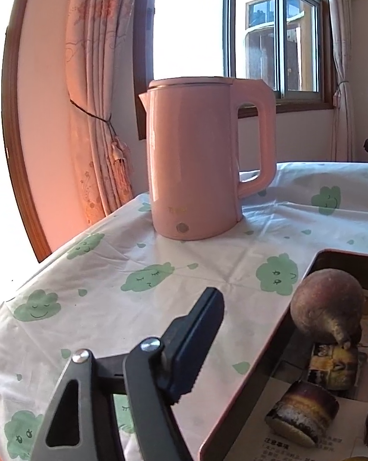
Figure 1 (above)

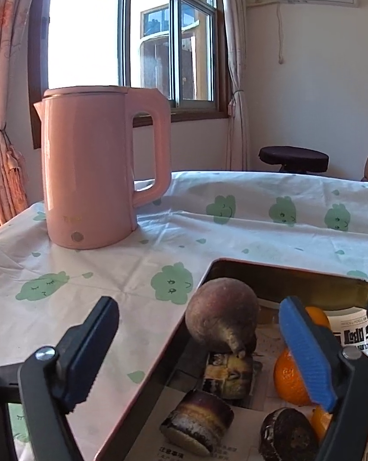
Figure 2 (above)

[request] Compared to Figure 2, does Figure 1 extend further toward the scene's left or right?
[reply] left
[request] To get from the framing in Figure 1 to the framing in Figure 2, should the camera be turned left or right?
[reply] right
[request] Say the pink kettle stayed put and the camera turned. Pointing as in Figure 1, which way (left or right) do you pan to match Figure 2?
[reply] right
